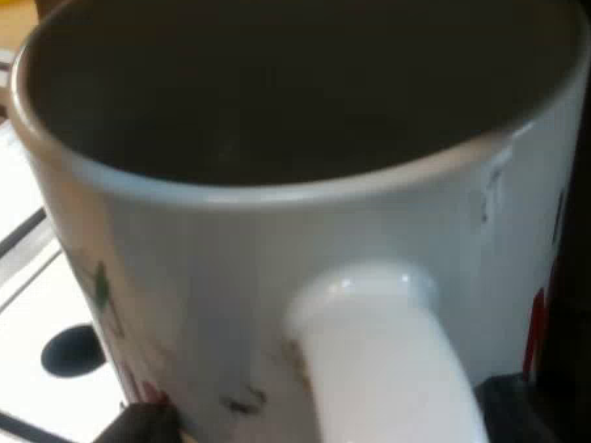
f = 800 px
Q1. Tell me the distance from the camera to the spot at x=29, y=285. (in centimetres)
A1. 23.4 cm

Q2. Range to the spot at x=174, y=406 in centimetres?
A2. 11.7 cm

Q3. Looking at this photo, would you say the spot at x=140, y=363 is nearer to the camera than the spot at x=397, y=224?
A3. no

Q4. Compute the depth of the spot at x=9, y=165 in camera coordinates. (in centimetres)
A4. 29.0 cm

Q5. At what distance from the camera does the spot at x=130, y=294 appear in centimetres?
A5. 10.6 cm

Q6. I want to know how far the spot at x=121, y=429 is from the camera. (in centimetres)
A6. 10.9 cm

